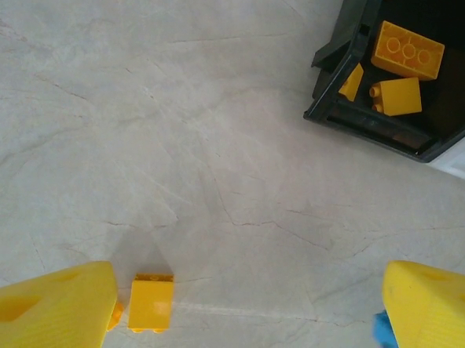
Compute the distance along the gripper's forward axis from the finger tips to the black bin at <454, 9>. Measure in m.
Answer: 0.24 m
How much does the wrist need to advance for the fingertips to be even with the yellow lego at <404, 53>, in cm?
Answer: 21 cm
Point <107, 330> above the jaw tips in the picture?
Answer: no
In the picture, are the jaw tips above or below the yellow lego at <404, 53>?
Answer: below
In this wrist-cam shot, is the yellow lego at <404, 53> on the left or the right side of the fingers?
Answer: right
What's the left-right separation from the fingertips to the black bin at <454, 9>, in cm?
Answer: right by 19 cm
